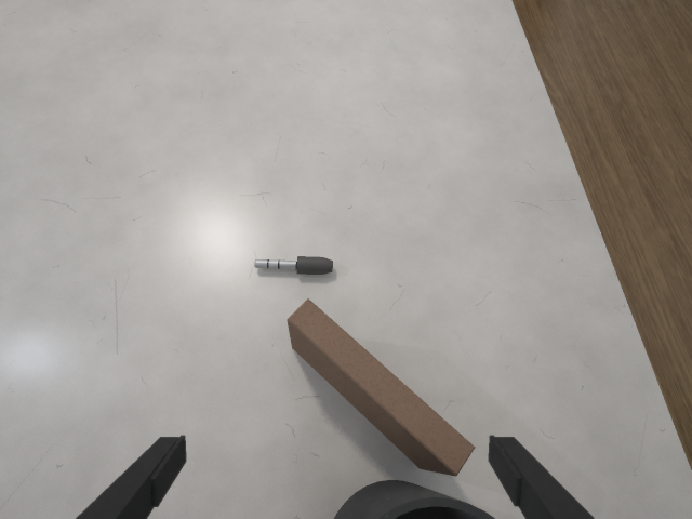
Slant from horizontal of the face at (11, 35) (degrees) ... 0
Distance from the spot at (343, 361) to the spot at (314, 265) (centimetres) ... 9.6
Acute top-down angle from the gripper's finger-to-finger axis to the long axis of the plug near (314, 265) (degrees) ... 0
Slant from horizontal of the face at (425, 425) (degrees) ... 0
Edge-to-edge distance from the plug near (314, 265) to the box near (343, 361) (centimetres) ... 4.0
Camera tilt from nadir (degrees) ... 26
